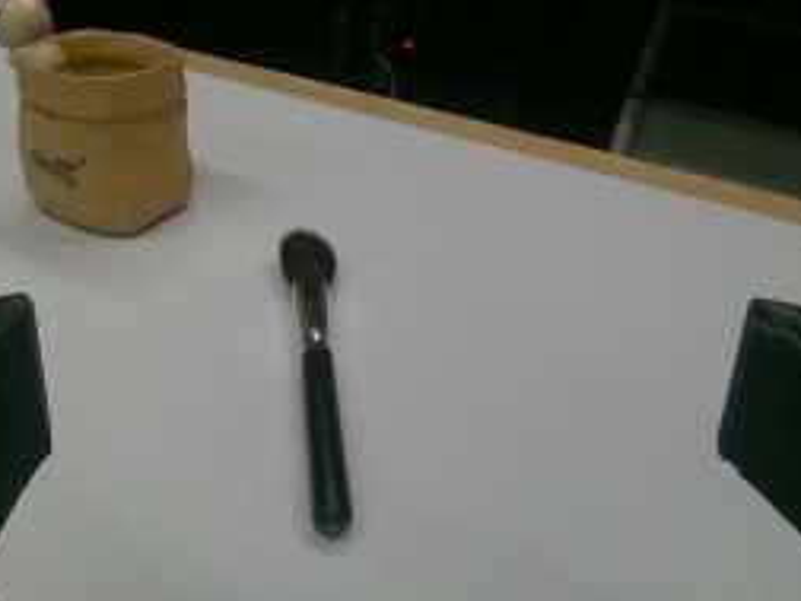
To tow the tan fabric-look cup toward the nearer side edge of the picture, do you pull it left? yes
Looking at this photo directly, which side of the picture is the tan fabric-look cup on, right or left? left
